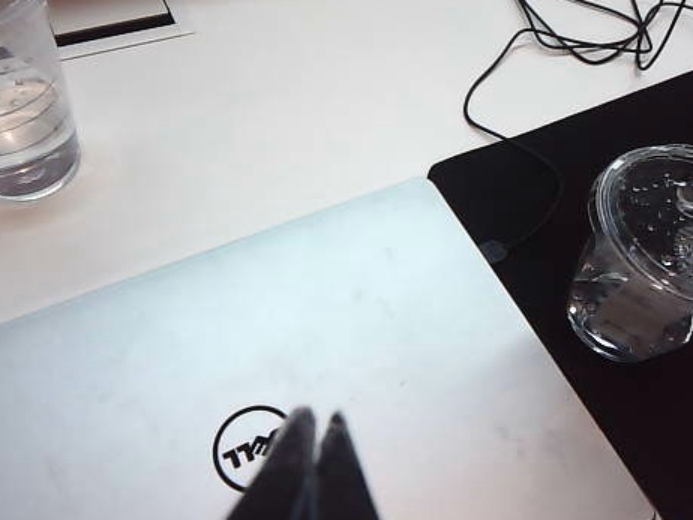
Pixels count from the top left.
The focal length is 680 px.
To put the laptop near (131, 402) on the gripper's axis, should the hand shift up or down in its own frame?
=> down
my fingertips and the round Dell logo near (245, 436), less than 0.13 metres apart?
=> no
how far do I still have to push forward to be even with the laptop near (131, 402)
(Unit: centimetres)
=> 17.3 centimetres
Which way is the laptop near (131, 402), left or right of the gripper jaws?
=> left
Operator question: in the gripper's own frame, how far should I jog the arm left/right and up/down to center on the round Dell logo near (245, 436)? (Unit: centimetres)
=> left 6.1 centimetres, then down 19.8 centimetres
